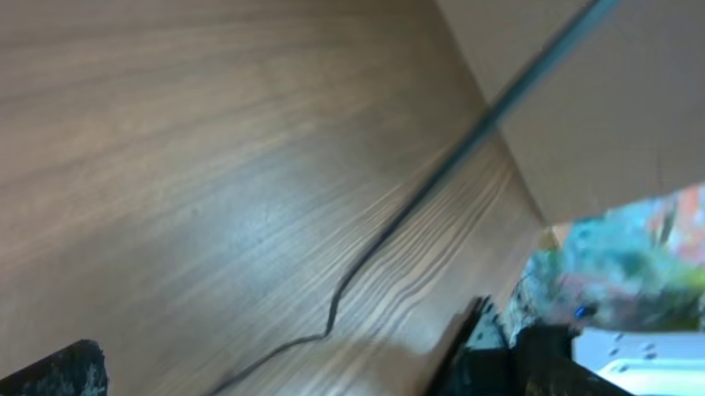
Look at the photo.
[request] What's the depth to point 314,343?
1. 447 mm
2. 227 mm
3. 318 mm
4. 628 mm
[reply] 1.
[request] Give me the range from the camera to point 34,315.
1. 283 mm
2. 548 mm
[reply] 1.
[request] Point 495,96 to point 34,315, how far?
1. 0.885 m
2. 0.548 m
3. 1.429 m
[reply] 1.
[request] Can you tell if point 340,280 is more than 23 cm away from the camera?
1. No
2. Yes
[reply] 2.
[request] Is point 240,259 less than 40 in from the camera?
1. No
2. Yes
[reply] 2.
